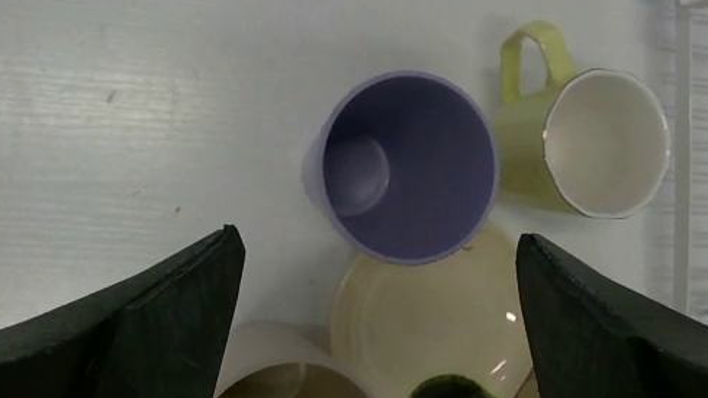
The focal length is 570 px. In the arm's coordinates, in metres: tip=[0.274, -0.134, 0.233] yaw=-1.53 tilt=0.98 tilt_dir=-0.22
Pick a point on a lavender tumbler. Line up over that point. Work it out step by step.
Lavender tumbler: at (399, 170)
Going straight down, the gripper lands at: (268, 219)
Gap right in the image ≈ 0.078 m
Gap up in the image ≈ 0.032 m
Image right, in the arm's axes = (cos(yaw), sin(yaw)) = (cos(-1.53), sin(-1.53)) = (0.041, -0.999)
Image up, in the arm's axes = (-sin(yaw), cos(yaw)) = (0.999, 0.041)
Move = gap right × image right + gap up × image up = 0.078 × (0.041, -0.999) + 0.032 × (0.999, 0.041) = (0.035, -0.077) m
Target = tip + move = (0.274, -0.134) + (0.035, -0.077) = (0.309, -0.211) m
Distance to move = √(0.035² + (-0.077)²) = 0.085 m
Already lined up (within 0.02 m)? 0.085 ≥ 0.02, so no
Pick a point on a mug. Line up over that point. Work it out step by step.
Mug: at (583, 143)
Going straight down, the gripper lands at: (268, 219)
Gap right in the image ≈ 0.182 m
Gap up in the image ≈ 0.049 m
Image right, in the arm's axes = (cos(yaw), sin(yaw)) = (cos(-1.53), sin(-1.53)) = (0.041, -0.999)
Image up, in the arm's axes = (-sin(yaw), cos(yaw)) = (0.999, 0.041)
Move = gap right × image right + gap up × image up = 0.182 × (0.041, -0.999) + 0.049 × (0.999, 0.041) = (0.056, -0.180) m
Target = tip + move = (0.274, -0.134) + (0.056, -0.180) = (0.330, -0.314) m
Distance to move = √(0.056² + (-0.180)²) = 0.189 m
Already lined up (within 0.02 m)? 0.189 ≥ 0.02, so no
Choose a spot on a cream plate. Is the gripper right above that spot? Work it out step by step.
Cream plate: at (433, 334)
Going straight down, the gripper lands at: (268, 219)
Gap right in the image ≈ 0.113 m
Gap up in the image ≈ -0.080 m
Image right, in the arm's axes = (cos(yaw), sin(yaw)) = (cos(-1.53), sin(-1.53)) = (0.041, -0.999)
Image up, in the arm's axes = (-sin(yaw), cos(yaw)) = (0.999, 0.041)
Move = gap right × image right + gap up × image up = 0.113 × (0.041, -0.999) + (-0.080) × (0.999, 0.041) = (-0.075, -0.116) m
Target = tip + move = (0.274, -0.134) + (-0.075, -0.116) = (0.199, -0.250) m
Distance to move = √((-0.075)² + (-0.116)²) = 0.138 m
Lined up (within 0.02 m)? 0.138 ≥ 0.02, so no
